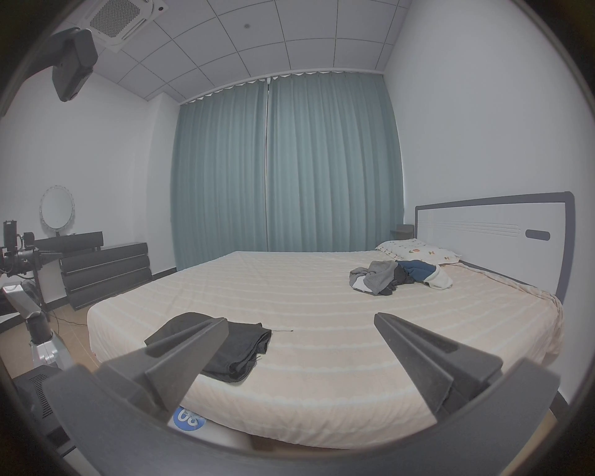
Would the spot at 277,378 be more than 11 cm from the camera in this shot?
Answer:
Yep.
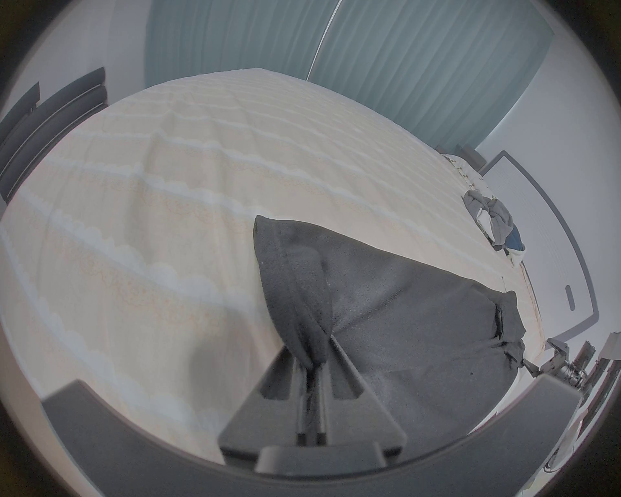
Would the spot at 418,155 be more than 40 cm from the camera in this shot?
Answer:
Yep.
